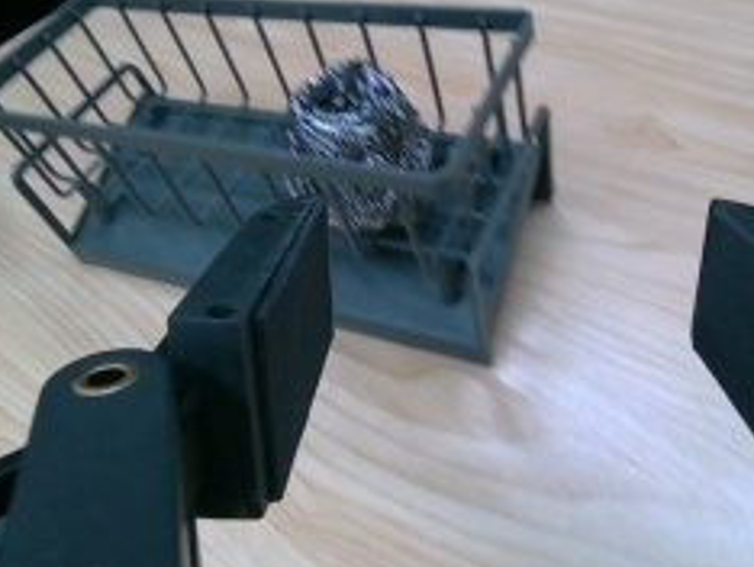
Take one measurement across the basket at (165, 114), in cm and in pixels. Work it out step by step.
Physical span ≈ 25.3 cm
Edge pixels: (3, 61), (546, 197)
Span in pixels = √((546 - 3)² + (197 - 61)²) = 560 px
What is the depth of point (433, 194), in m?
0.212
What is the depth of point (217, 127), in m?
0.355
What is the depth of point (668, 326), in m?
0.277
